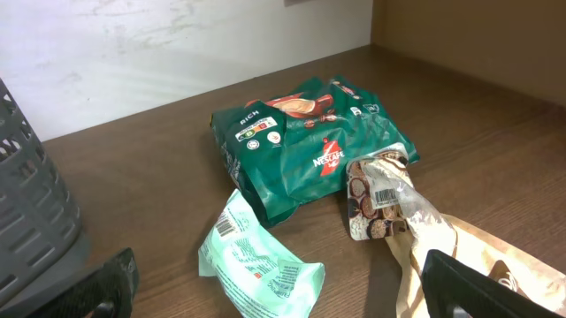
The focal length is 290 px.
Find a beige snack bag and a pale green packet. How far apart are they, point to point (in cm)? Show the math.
Beige snack bag: at (424, 222), depth ≈ 23.9 cm
Pale green packet: at (261, 260), depth ≈ 24.0 cm
Offset in the image plane ≈ 14.1 cm
Depth offset = 24.0 - 23.9 = 0.1 cm
Straight-line distance = sqrt(offset in the image plane^2 + depth offset^2) = sqrt(14.1^2 + 0.1^2) = 14.1 cm
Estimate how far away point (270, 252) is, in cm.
24.9
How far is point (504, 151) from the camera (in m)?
0.356
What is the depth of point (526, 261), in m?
0.233
